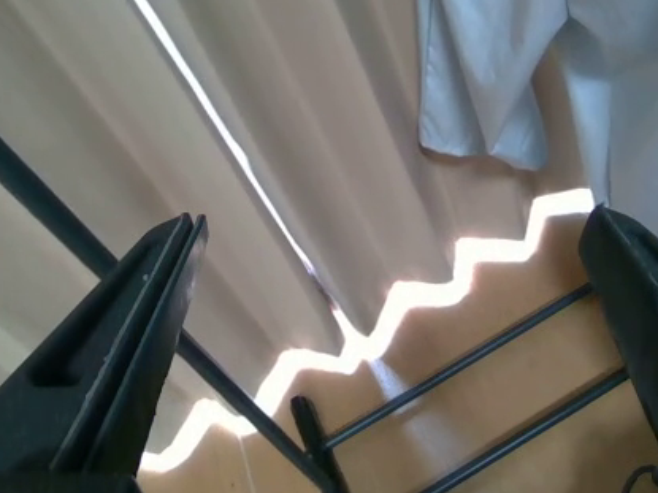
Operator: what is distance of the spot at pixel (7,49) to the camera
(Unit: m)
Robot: approx. 0.636m
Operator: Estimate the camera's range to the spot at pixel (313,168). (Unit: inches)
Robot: approx. 33.5in
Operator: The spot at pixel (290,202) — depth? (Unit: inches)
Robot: approx. 34.4in
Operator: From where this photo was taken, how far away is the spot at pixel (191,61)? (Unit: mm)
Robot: approx. 711mm
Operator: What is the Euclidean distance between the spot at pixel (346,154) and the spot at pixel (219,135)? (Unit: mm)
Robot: approx. 205mm
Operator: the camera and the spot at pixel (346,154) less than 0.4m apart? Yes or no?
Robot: no
